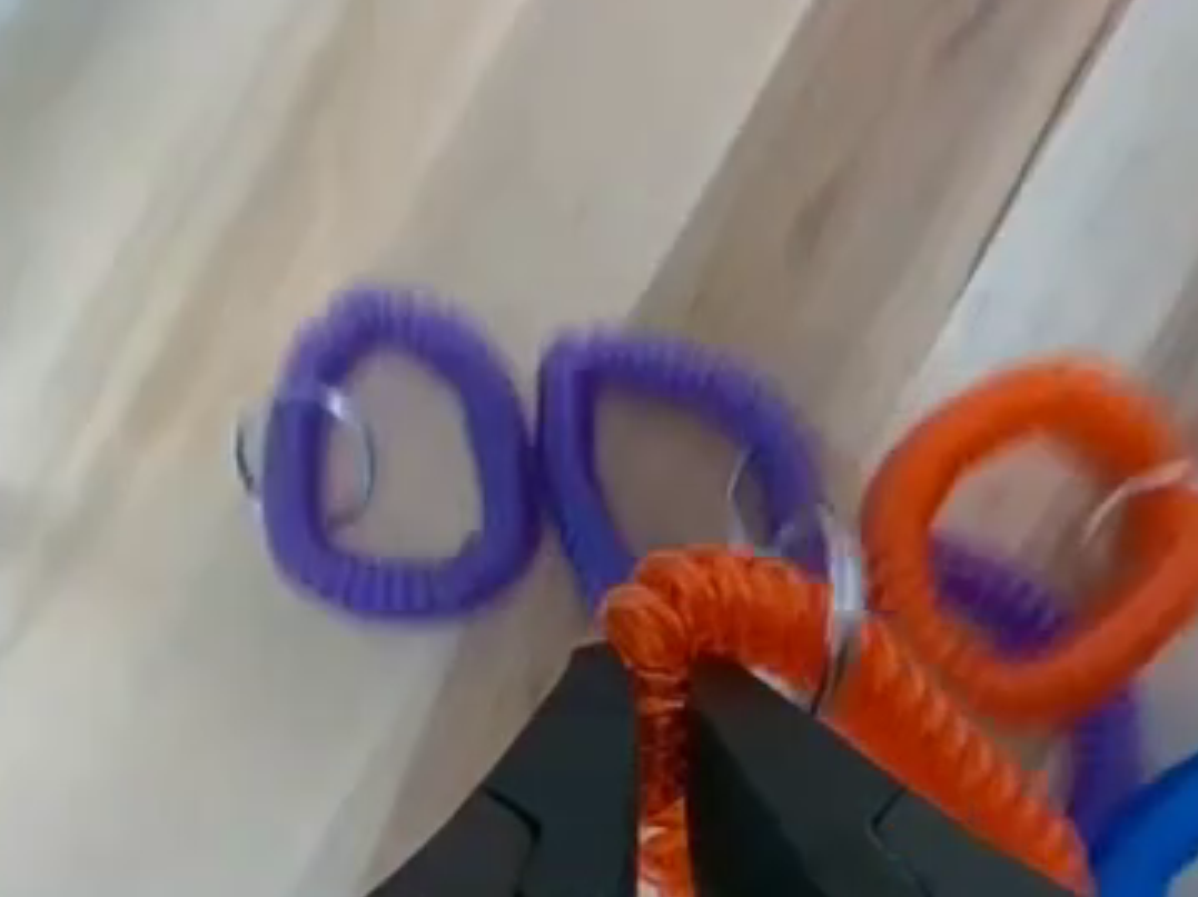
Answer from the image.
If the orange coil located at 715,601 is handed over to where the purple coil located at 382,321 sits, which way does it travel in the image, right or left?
Left
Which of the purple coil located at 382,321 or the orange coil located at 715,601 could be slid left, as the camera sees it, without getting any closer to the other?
The purple coil
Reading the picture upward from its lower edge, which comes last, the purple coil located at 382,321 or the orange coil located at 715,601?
The purple coil
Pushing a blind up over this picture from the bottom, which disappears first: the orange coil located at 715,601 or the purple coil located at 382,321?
The orange coil
